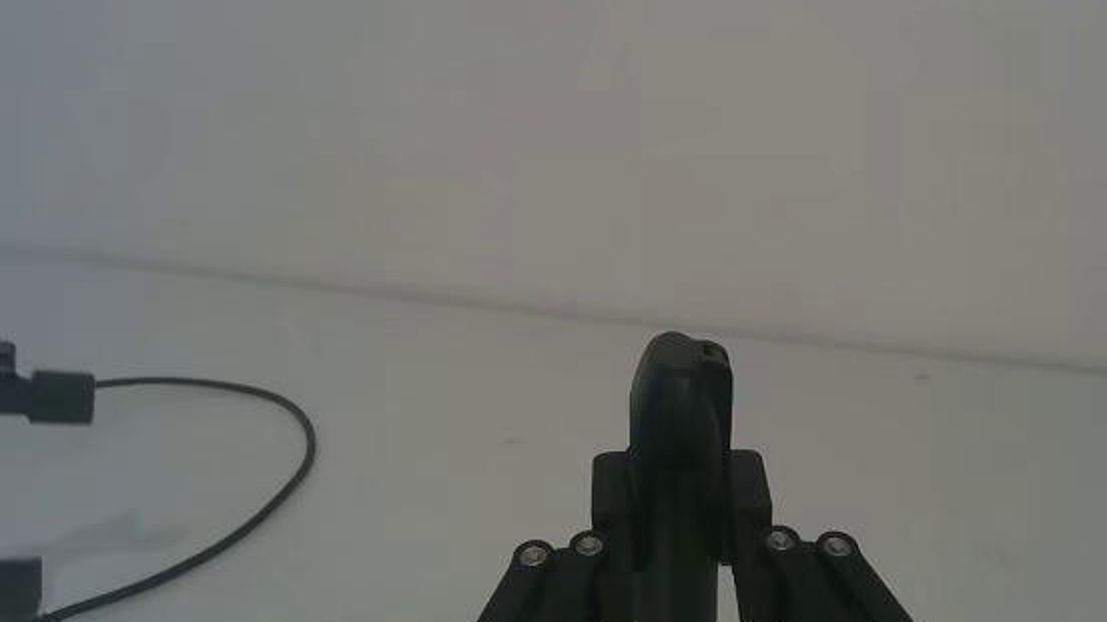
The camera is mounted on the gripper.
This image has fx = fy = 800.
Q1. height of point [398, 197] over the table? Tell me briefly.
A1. Point [398, 197] is 0.078 metres above the table.

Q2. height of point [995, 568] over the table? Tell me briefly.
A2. Relative to the table, the height of point [995, 568] is 0.000 metres.

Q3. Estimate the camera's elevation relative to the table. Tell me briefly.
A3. The lens's height over the table is 0.259 metres.

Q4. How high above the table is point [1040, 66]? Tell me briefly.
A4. Measured up from the table, point [1040, 66] is at 0.195 metres.

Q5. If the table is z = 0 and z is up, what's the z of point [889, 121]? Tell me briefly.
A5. Measured up from the table, point [889, 121] is at 0.156 metres.

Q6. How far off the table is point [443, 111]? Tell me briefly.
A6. Relative to the table, the height of point [443, 111] is 0.145 metres.

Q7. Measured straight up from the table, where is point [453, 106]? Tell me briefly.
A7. Measured up from the table, point [453, 106] is at 0.149 metres.

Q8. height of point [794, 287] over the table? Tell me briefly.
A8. Relative to the table, the height of point [794, 287] is 0.036 metres.

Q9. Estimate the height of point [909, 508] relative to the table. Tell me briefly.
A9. Relative to the table, the height of point [909, 508] is 0.000 metres.

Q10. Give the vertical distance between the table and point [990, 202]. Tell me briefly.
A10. Measured up from the table, point [990, 202] is at 0.108 metres.

